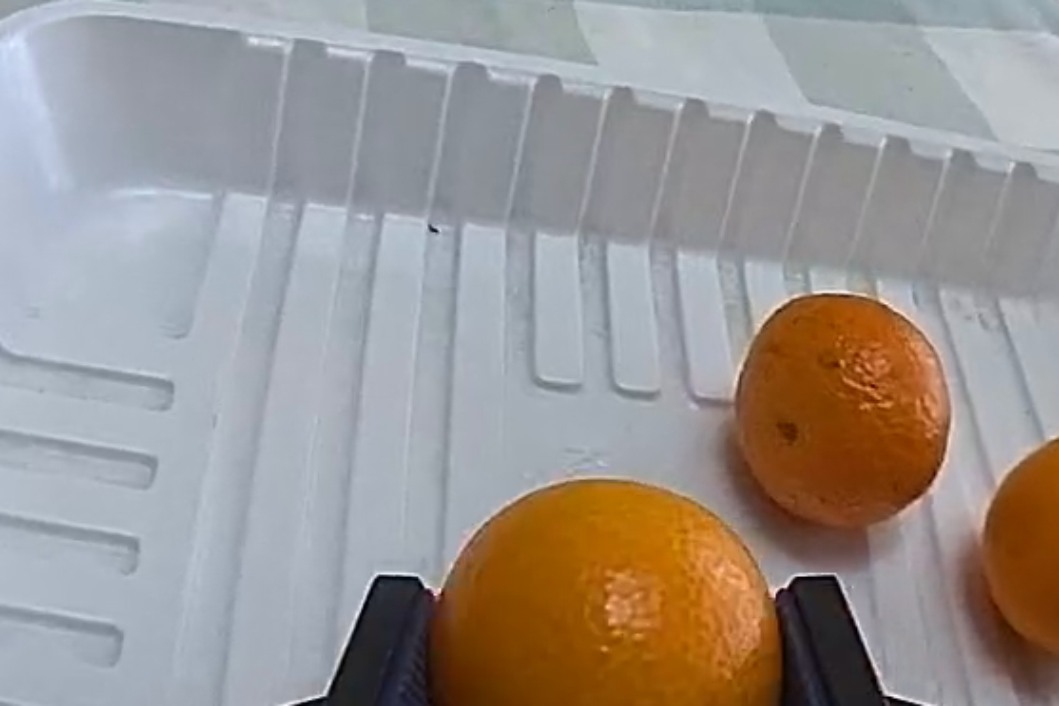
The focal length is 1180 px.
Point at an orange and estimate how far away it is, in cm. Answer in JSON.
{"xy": [601, 628], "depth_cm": 10.4}
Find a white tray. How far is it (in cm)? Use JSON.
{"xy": [200, 328], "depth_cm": 19.6}
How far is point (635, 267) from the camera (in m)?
0.230
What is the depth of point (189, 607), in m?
0.162
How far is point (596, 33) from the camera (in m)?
0.285
